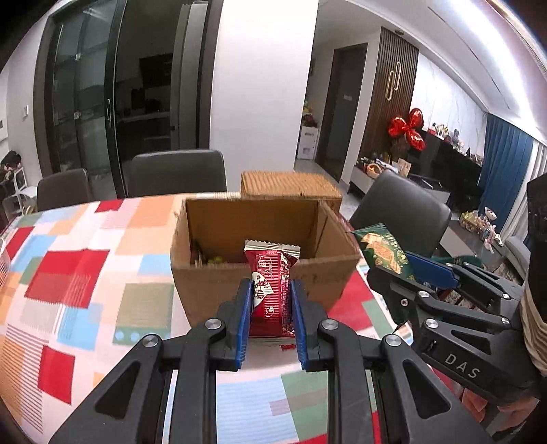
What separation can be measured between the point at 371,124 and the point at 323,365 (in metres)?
2.717

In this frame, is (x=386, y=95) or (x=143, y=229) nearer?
(x=143, y=229)

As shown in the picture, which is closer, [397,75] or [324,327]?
[324,327]

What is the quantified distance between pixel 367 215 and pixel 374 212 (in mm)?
39

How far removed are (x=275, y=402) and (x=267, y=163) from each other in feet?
4.655

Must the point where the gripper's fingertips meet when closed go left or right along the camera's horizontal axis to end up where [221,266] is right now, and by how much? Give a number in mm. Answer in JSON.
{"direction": "left", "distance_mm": 51}

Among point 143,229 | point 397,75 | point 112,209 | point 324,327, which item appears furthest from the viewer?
point 397,75

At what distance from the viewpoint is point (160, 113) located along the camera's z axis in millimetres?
1276

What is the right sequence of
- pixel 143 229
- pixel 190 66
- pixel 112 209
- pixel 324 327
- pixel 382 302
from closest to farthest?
pixel 324 327, pixel 382 302, pixel 143 229, pixel 112 209, pixel 190 66

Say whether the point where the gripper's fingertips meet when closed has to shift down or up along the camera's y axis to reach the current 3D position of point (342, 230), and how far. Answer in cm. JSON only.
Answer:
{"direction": "up", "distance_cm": 3.8}

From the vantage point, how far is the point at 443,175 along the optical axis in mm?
2535

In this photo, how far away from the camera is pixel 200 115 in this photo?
1.118 metres

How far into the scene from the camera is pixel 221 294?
0.788 feet

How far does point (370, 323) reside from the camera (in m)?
0.334

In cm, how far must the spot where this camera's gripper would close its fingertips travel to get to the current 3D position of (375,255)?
8.1

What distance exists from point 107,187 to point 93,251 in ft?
4.524

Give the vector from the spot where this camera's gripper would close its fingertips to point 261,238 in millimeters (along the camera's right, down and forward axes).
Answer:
(-18, -24, 256)

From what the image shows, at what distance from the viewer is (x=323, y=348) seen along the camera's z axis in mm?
67

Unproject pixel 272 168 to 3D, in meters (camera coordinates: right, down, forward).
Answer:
(0.011, -0.459, 1.467)

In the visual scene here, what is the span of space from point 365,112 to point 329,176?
1212mm

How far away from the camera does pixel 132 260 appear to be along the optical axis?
1.267 feet

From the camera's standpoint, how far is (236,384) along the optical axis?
0.235 metres

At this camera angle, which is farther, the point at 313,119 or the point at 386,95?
the point at 313,119

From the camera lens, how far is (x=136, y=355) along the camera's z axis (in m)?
0.052

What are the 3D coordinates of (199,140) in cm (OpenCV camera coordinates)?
(-46.6, -60.0, 122.1)

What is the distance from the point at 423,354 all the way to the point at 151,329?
0.355m

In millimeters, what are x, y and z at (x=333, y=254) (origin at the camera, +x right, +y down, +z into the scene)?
(100, 35, 323)
